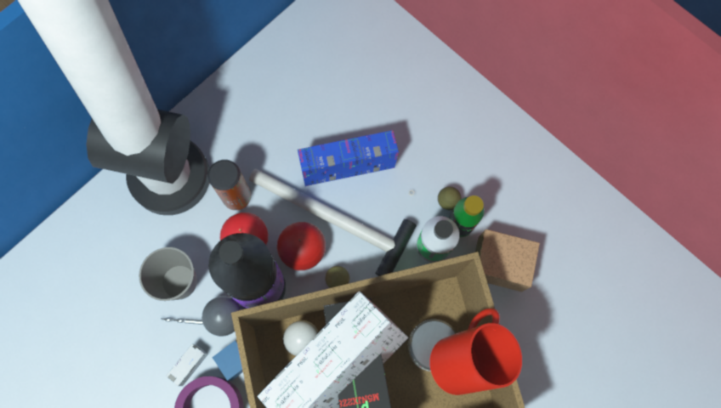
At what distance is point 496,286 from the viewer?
3.791ft

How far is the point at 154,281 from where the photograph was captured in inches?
43.60

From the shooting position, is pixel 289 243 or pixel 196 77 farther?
pixel 196 77

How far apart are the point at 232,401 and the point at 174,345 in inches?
5.94

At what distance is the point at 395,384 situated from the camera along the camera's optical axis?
110.4 centimetres

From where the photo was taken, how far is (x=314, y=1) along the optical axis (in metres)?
1.30

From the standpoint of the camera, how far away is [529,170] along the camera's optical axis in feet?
3.98

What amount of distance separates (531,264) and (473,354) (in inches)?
7.86

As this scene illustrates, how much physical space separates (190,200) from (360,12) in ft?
1.63

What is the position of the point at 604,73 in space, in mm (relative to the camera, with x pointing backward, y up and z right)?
(-989, 197, 367)

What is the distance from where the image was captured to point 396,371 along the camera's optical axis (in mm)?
1110

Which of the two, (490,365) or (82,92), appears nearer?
(82,92)

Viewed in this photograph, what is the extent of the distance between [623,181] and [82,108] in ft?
3.03

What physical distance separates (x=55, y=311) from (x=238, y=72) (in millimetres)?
539

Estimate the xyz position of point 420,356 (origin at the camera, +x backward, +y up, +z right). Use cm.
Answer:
(-108.3, -25.2, 9.9)

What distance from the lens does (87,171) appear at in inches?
46.31

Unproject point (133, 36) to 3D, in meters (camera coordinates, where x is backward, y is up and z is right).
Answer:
(-1.003, 0.256, -0.346)

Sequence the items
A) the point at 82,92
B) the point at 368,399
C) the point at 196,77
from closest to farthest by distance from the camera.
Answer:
1. the point at 82,92
2. the point at 368,399
3. the point at 196,77

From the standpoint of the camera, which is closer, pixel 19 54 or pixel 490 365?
pixel 19 54

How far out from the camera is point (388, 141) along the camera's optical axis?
1129 mm

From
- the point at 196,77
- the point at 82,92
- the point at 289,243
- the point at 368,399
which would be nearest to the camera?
the point at 82,92

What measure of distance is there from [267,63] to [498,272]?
1.921ft

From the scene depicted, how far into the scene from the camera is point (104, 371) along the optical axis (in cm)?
110.3
